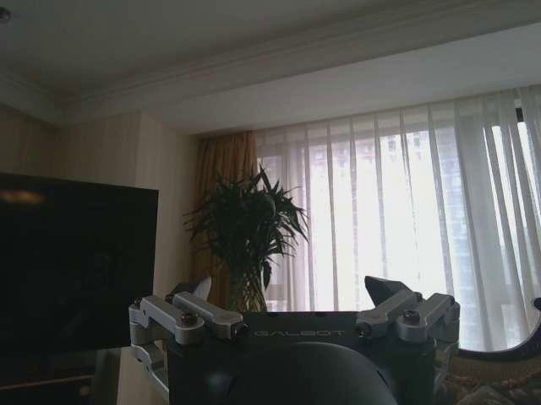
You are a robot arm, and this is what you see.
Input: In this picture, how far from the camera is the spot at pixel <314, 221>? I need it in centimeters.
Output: 264.5 centimeters
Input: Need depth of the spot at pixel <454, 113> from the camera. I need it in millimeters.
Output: 2438 millimeters
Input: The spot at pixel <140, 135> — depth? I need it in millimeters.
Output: 2302 millimeters
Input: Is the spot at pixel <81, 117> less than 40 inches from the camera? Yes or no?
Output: No
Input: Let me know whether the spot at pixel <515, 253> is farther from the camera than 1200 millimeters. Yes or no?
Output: Yes
